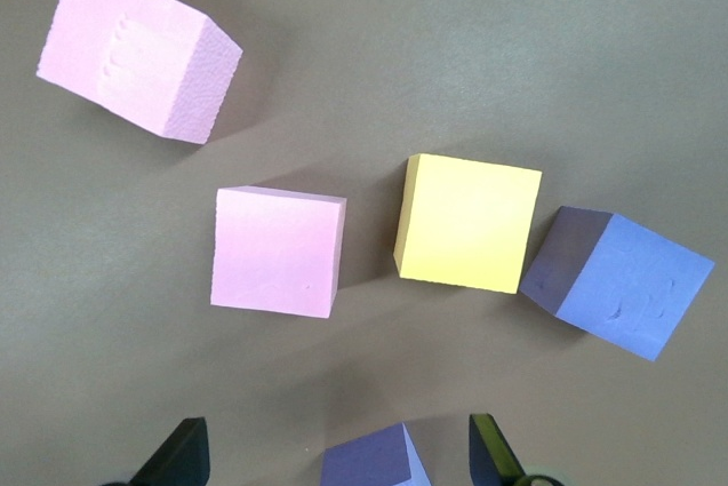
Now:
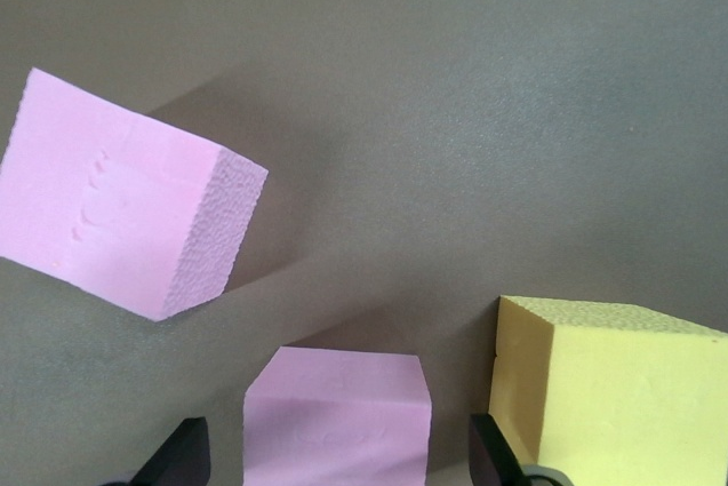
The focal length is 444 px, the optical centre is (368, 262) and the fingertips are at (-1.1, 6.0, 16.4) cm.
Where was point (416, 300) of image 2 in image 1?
[347, 156]
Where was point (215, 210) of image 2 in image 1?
[201, 67]
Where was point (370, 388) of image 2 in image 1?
[304, 198]
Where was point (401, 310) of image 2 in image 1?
[336, 163]
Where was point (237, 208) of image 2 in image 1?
[217, 73]
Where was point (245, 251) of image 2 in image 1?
[224, 111]
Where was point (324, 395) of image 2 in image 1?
[270, 197]
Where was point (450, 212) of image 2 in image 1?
[377, 90]
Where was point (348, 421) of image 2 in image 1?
[285, 211]
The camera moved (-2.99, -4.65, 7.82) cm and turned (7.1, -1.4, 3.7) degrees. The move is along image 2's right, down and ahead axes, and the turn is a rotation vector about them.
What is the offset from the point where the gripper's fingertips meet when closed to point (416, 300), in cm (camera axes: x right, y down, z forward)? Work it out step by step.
Same point in image 1: (347, 156)
Lens distortion: small
Without the rotation = (347, 156) rotated by (-7.1, 1.4, -3.7) degrees = (353, 214)
Parallax in y = 214 - 300 = -86 px
Pixels from centre = 214 - 262 = -48 px
Depth = (focal length * move down - pixels from centre * move ahead) / parallax = (444 * (-4.65) - (-48) * 7.82) / (-86) = (-2064.6 - (-375.36)) / (-86) = -1689.24 / (-86) = 19.6 cm
Right of the camera = (x - centre x) * depth / focal length = (416 - 368) * 19.6 / 444 = 2.1 cm
Down from the camera = (y - centre y) * depth / focal length = (300 - 262) * 19.6 / 444 = 1.7 cm
Offset = (right, down, depth) - fingertips = (2.1, 1.7, 19.6) - (-1.1, 6.0, 16.4) = (3.2, -4.3, 3.2) cm
Between the fingers? no
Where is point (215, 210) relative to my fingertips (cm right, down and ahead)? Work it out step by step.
Same point in image 1: (201, 67)
Lens distortion: small
Without the rotation = (201, 67) rotated by (-7.1, 1.4, -3.7) degrees = (210, 141)
Parallax in y = 141 - 210 = -69 px
Pixels from centre = 141 - 262 = -121 px
Depth = (focal length * move down - pixels from centre * move ahead) / parallax = (444 * (-4.65) - (-121) * 7.82) / (-69) = (-2064.6 - (-946.22)) / (-69) = -1118.38 / (-69) = 16.2 cm
Right of the camera = (x - centre x) * depth / focal length = (215 - 368) * 16.2 / 444 = -5.6 cm
Down from the camera = (y - centre y) * depth / focal length = (210 - 262) * 16.2 / 444 = -1.9 cm
Offset = (right, down, depth) - fingertips = (-5.6, -1.9, 16.2) - (-1.1, 6.0, 16.4) = (-4.5, -7.9, -0.2) cm
Between the fingers? no
